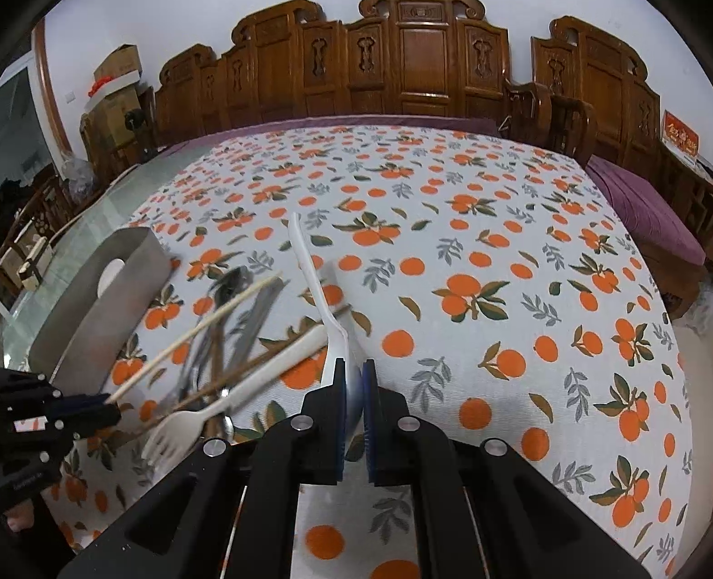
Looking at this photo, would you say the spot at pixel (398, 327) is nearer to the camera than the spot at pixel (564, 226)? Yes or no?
yes
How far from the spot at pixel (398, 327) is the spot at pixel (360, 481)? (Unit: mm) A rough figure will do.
105 mm
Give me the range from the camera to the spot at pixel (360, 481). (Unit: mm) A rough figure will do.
126 mm
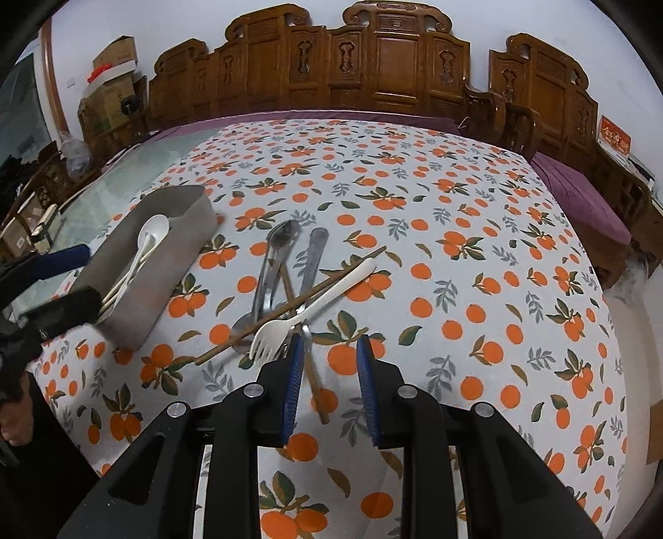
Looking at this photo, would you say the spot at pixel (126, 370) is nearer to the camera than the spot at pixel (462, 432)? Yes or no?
no
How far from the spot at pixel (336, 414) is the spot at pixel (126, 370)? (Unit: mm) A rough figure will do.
206 mm
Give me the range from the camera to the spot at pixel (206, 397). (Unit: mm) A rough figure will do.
170 mm
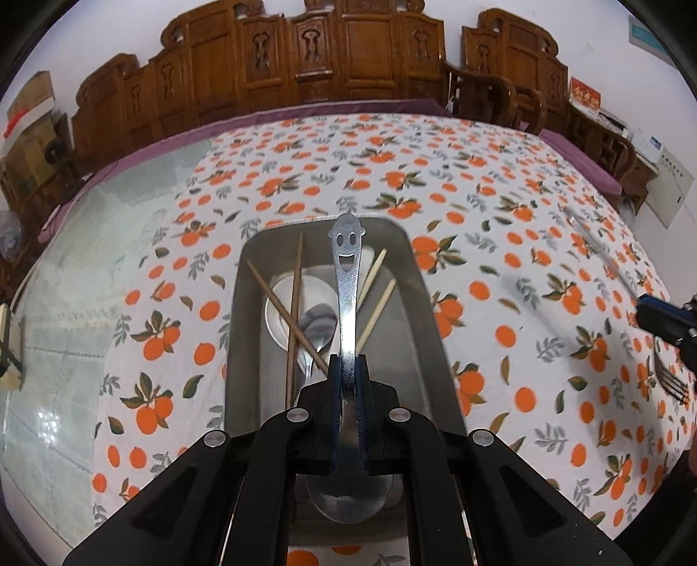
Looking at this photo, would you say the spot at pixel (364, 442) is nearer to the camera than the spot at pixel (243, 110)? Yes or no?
yes
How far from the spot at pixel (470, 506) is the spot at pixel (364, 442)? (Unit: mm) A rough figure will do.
38 mm
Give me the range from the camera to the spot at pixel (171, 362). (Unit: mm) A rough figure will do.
191 mm
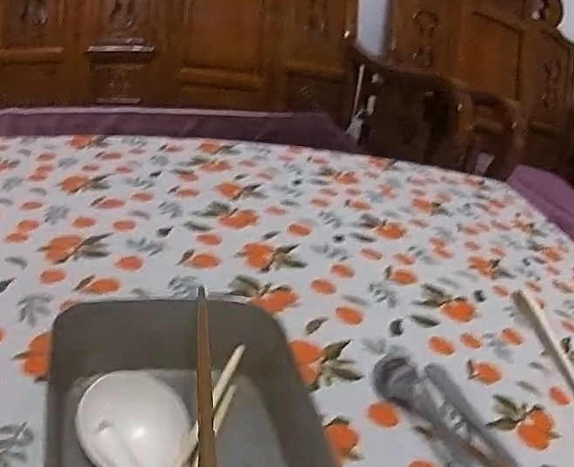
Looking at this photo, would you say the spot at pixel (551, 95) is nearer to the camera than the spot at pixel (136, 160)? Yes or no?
no
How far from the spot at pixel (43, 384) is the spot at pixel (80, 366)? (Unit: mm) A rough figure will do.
33 mm
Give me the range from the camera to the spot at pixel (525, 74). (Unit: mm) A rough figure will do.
1555 mm
